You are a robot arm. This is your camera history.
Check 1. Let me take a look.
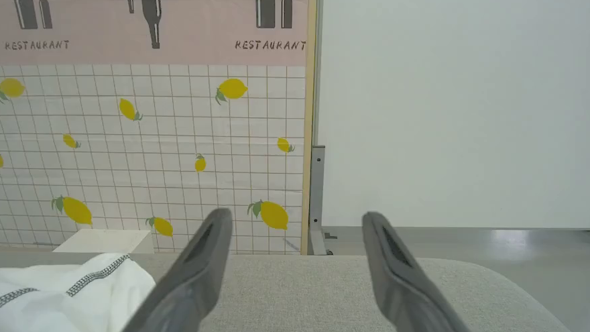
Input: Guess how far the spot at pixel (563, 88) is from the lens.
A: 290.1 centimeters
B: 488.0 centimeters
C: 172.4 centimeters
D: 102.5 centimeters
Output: D
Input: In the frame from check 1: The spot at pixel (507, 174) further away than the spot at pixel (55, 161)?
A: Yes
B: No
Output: A
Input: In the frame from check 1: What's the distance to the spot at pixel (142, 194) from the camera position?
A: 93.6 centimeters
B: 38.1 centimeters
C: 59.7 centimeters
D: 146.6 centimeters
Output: A
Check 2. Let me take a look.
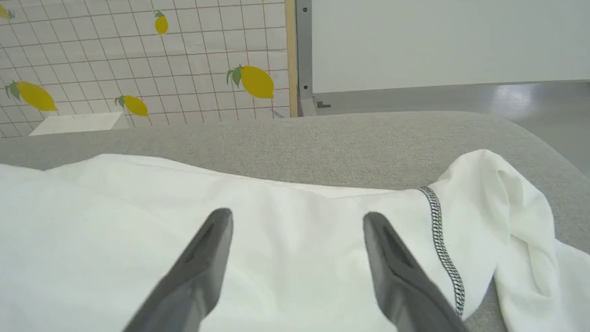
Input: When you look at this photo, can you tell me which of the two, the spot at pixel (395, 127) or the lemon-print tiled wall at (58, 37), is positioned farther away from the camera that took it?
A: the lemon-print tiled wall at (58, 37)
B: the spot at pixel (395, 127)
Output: A
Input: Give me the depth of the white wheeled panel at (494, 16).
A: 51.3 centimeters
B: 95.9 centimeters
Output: B
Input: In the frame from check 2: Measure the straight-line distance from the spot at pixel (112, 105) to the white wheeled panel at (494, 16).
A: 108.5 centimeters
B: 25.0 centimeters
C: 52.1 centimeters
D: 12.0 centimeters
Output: A
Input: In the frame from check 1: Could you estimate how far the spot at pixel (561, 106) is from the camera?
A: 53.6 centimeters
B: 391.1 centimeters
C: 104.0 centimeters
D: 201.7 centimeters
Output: C
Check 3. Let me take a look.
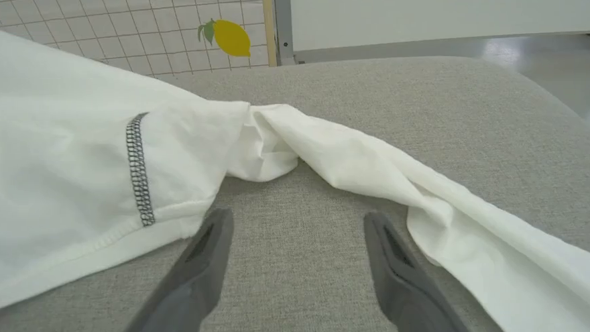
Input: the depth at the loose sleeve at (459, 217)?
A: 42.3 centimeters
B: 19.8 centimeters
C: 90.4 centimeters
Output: B
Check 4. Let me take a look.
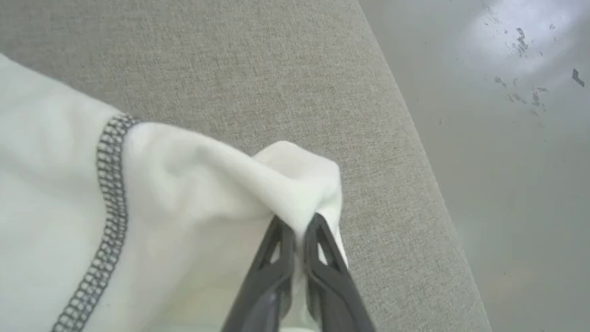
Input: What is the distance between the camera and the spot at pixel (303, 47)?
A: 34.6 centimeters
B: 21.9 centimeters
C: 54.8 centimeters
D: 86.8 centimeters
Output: B
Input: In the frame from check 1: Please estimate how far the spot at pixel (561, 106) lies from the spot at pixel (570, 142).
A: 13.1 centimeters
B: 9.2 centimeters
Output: A
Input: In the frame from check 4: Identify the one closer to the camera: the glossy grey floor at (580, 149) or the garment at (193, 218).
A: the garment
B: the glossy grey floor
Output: A
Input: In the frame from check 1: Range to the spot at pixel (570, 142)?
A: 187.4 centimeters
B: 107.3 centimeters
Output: B
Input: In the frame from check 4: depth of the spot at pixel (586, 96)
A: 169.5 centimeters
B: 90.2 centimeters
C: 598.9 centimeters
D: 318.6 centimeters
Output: B
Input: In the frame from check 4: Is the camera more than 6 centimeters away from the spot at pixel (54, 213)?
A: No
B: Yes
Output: B
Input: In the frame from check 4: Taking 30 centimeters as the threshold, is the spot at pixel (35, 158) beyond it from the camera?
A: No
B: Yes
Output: A
